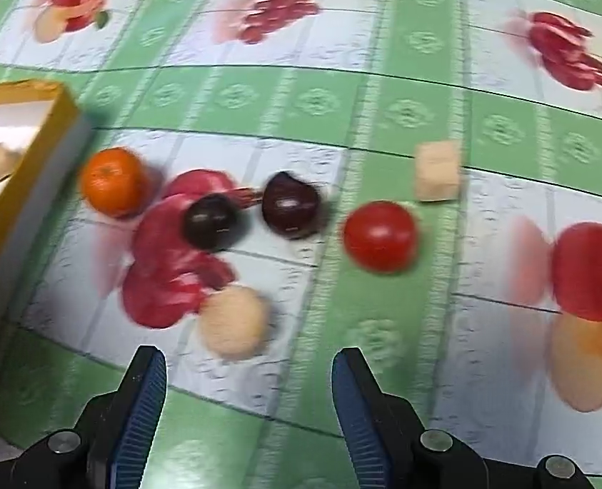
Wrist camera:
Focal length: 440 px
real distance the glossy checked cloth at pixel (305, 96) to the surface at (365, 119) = 3.9 centimeters
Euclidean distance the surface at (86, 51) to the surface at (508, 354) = 35.7 centimeters
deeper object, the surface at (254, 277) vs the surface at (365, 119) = the surface at (365, 119)
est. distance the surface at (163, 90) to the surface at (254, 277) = 15.1 centimeters
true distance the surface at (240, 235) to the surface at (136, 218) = 5.9 centimeters
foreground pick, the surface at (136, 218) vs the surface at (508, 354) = the surface at (508, 354)
